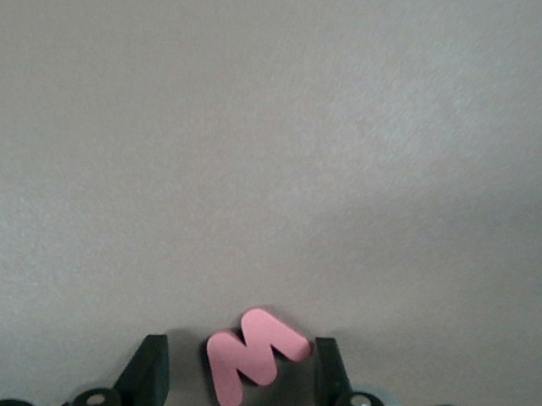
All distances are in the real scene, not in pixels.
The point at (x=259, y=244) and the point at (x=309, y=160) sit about 35 mm from each other.
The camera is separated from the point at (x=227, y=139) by 165 mm.
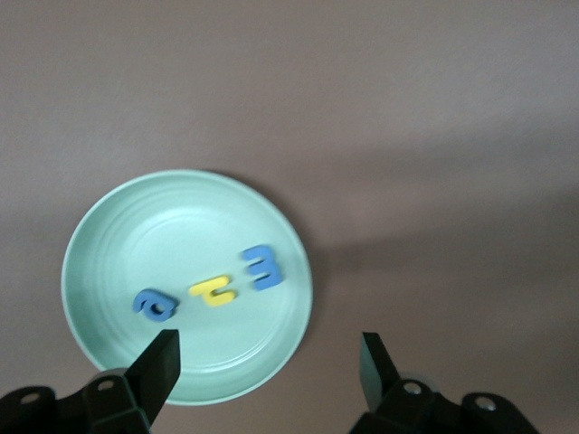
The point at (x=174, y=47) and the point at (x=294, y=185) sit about 144 mm from each other.
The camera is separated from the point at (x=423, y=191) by 299 mm.
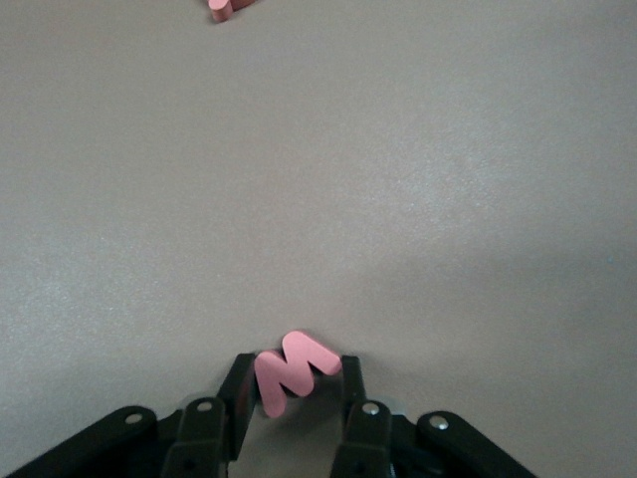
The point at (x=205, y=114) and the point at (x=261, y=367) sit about 110 mm from each other.
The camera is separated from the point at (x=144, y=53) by 171 mm.
